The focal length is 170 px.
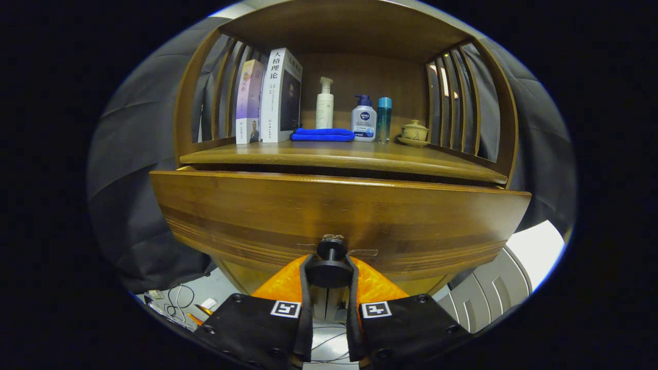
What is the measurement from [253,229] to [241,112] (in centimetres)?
28.5

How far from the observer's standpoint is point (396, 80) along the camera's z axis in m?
0.39

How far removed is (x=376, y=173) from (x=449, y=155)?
0.26 m

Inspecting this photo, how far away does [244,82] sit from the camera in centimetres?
24.6

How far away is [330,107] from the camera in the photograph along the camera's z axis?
368 mm

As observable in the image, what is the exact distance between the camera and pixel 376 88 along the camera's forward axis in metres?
0.41

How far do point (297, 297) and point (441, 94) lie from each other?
564 millimetres

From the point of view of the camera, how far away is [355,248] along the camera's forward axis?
0.493 ft

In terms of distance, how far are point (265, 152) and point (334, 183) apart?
0.380 ft

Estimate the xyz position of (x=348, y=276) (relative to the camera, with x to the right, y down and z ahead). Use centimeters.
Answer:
(1.1, 7.0, 10.8)

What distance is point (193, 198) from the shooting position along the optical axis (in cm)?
14.5

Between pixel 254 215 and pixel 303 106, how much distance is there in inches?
17.48

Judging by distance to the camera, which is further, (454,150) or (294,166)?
(454,150)

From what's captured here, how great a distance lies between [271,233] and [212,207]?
74mm

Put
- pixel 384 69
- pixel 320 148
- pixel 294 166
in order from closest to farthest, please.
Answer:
1. pixel 294 166
2. pixel 320 148
3. pixel 384 69

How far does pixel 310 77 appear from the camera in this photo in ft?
1.34

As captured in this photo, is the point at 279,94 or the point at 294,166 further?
the point at 279,94

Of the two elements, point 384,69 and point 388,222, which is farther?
point 384,69

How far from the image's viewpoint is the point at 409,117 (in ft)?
1.45

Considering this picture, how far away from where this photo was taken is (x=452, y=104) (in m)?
0.29

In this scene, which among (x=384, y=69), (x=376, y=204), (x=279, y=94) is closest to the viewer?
(x=376, y=204)

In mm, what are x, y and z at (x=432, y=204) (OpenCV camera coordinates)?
(87, 13, 130)

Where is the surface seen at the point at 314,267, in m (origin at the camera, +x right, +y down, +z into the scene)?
(-0.013, 0.063, 0.109)
